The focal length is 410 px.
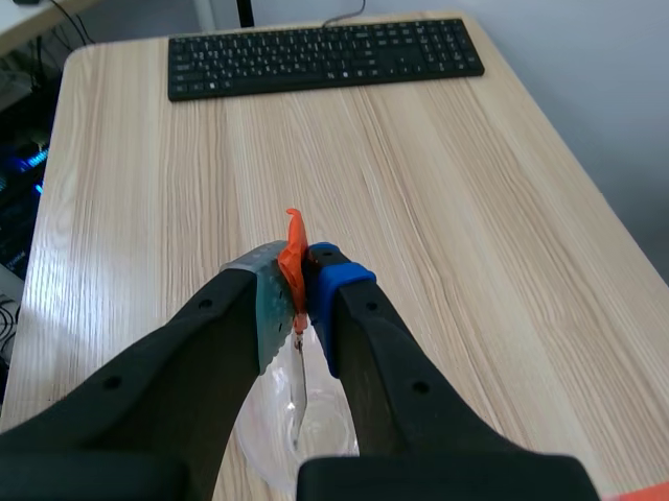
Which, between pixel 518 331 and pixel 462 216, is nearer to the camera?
pixel 518 331

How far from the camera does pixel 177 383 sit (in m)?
0.07

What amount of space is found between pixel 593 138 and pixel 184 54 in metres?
0.64

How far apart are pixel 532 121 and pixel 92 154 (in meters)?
0.53

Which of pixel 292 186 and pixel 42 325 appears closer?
pixel 42 325

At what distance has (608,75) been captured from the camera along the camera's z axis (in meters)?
0.59

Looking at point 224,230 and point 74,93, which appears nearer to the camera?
point 224,230

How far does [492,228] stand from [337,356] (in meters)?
0.36

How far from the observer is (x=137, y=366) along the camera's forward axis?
0.220ft

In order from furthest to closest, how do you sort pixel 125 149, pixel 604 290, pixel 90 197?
pixel 125 149
pixel 90 197
pixel 604 290

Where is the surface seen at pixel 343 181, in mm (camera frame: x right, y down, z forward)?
(3, -74, 450)

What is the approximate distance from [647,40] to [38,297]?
77.7 centimetres

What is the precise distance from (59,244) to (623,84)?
75.5 cm

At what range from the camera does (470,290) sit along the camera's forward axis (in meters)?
0.39

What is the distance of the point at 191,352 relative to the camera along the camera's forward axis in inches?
2.96

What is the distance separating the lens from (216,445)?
0.09 metres

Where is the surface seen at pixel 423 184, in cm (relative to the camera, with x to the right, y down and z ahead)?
(9.2, -7.1, 45.0)

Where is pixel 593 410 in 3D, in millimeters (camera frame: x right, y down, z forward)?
(207, 134, 331)

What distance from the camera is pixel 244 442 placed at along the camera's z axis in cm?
31.1

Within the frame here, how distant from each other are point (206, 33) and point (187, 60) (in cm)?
5.9

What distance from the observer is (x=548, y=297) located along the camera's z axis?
383 millimetres

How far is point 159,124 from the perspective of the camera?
487mm

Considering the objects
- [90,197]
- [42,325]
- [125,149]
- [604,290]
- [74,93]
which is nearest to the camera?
[42,325]
